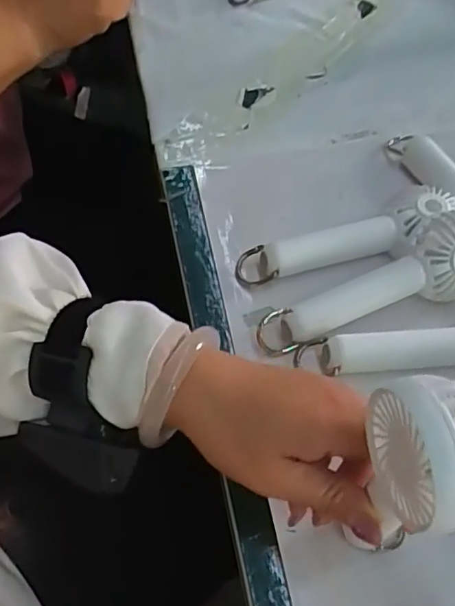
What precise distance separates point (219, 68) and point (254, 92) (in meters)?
0.039

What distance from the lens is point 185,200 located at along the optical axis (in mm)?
433

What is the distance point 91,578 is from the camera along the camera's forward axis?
0.476m

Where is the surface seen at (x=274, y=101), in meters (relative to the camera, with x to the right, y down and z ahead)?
(0.039, -0.167, 0.500)

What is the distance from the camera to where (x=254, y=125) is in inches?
18.89

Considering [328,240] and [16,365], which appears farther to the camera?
[328,240]

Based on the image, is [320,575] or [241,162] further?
[241,162]

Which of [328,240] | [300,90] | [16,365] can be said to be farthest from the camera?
[300,90]

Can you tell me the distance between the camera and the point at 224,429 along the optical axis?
248 mm

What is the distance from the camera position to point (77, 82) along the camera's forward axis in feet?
5.200

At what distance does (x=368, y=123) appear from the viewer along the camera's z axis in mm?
480

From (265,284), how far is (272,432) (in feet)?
0.536

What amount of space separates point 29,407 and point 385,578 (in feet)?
0.736

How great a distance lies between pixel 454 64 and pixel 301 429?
16.97 inches

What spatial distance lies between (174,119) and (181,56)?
79 mm

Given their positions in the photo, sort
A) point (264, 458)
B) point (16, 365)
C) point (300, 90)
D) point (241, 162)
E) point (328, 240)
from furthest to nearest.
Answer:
point (300, 90), point (241, 162), point (328, 240), point (16, 365), point (264, 458)

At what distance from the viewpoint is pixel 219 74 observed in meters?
0.505

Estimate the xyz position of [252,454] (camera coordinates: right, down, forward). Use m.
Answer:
(0.011, 0.070, 0.243)

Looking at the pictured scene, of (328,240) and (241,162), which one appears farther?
(241,162)

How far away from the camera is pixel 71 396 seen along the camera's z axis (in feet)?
0.911

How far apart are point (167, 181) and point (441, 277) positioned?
0.214 metres

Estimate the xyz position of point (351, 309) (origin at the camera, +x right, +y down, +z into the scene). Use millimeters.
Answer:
(80, 6, 360)

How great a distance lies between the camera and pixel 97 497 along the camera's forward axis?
0.489 meters
